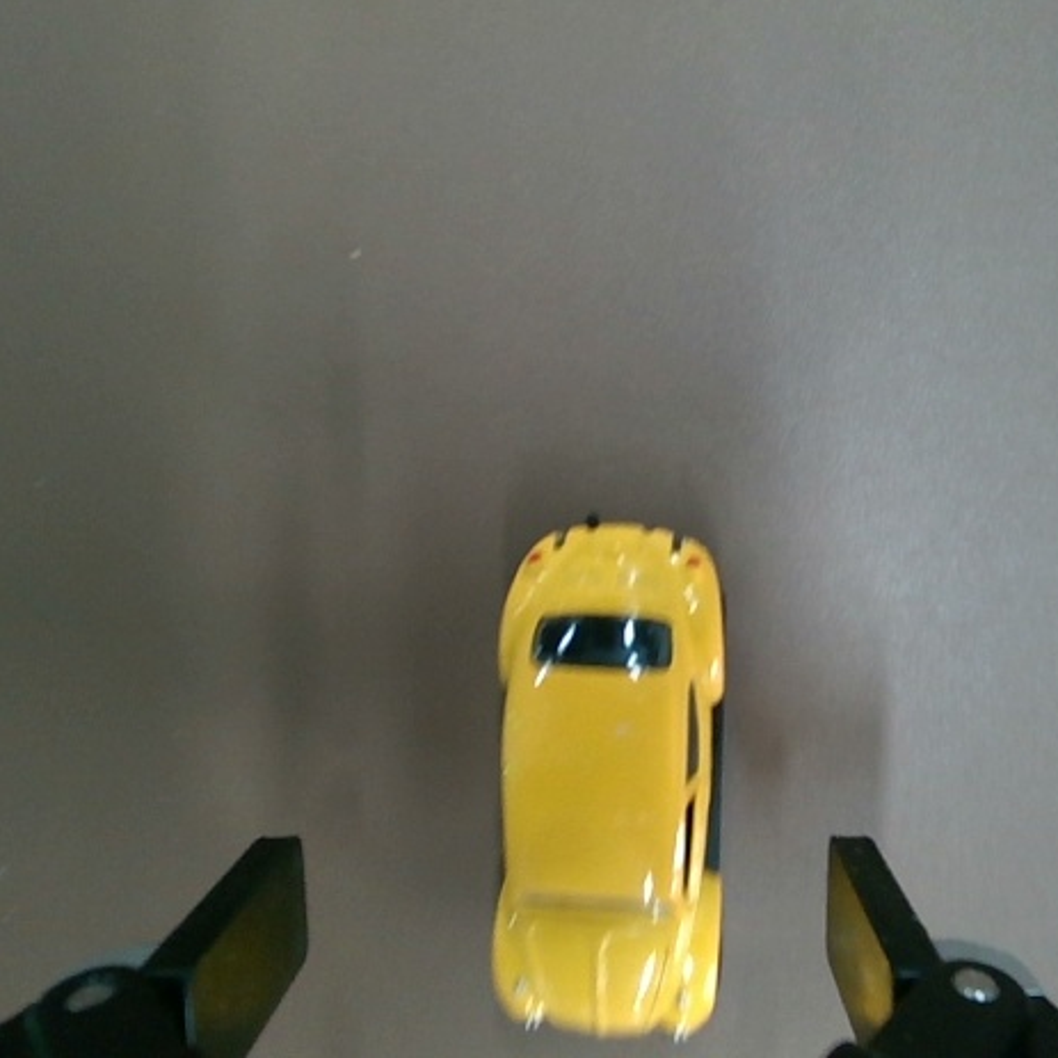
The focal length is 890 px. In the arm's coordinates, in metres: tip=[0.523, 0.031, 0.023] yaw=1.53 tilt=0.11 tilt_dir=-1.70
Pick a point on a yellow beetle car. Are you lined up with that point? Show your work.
Yellow beetle car: pixel (608, 910)
Going straight down, the gripper lands at: (568, 854)
Error right in the image ≈ 0.007 m
Error up in the image ≈ -0.011 m
Image right, in the arm's axes = (cos(yaw), sin(yaw)) = (cos(1.53), sin(1.53)) = (0.041, 0.999)
Image up, in the arm's axes = (-sin(yaw), cos(yaw)) = (-0.999, 0.041)
Move = error right * image right + error up * image up = 0.007 * (0.041, 0.999) + (-0.011) * (-0.999, 0.041) = (0.011, 0.007) m
New position = tip + move = (0.523, 0.031) + (0.011, 0.007) = (0.534, 0.038) m
Distance to move = sqrt(0.011^2 + 0.007^2) = 0.013 m
Lined up (within 0.02 m)? 0.013 < 0.02, so yes
